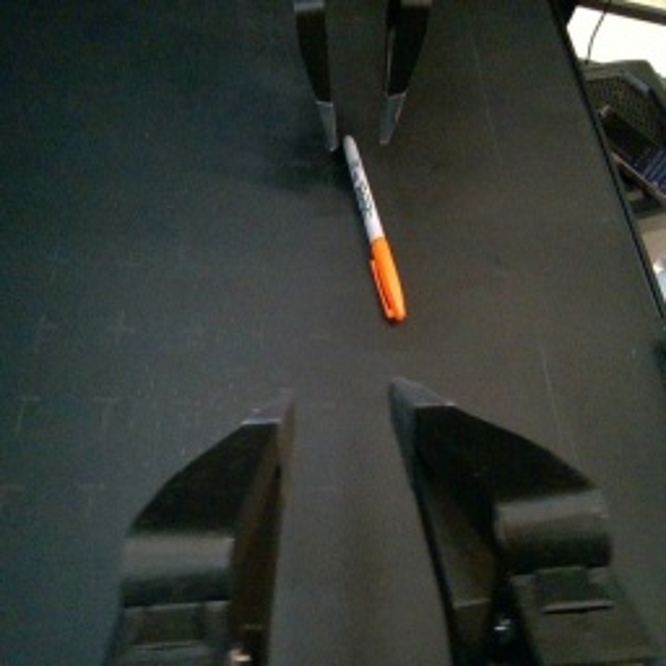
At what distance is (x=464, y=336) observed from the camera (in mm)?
294

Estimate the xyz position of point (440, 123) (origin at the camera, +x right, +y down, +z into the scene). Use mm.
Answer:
(97, -143, 361)

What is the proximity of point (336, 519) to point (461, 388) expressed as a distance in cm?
10.9

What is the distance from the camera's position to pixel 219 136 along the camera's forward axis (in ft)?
1.077

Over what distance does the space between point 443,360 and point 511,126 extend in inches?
7.80

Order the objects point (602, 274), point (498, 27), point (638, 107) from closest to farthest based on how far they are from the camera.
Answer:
1. point (602, 274)
2. point (498, 27)
3. point (638, 107)

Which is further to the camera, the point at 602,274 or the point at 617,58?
the point at 617,58

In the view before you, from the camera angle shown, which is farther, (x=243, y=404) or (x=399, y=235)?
(x=399, y=235)

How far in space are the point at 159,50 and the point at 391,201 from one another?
22.6 cm

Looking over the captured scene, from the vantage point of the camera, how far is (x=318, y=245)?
305mm

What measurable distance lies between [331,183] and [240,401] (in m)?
0.151

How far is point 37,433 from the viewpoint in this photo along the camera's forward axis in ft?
0.791

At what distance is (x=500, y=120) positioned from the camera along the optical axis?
37.1 cm

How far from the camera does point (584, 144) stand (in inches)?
14.74

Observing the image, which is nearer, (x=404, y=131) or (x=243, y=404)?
(x=243, y=404)

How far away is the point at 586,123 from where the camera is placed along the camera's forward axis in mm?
384

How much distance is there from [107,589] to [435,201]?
0.300 metres

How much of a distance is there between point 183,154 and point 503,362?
10.62 inches

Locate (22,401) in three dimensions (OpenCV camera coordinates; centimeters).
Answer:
(-19.0, 2.9, 24.6)

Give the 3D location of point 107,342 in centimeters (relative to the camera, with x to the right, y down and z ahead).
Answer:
(-14.6, 0.2, 26.4)

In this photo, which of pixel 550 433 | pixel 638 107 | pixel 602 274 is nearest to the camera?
pixel 550 433

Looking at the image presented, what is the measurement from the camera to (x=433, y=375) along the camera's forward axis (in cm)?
28.2

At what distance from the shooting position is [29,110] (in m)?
0.316
